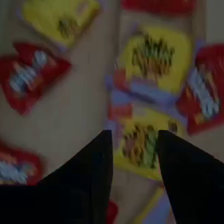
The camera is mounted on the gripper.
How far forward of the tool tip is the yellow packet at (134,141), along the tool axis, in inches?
approx. 3.4 inches

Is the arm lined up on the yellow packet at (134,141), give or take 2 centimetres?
no

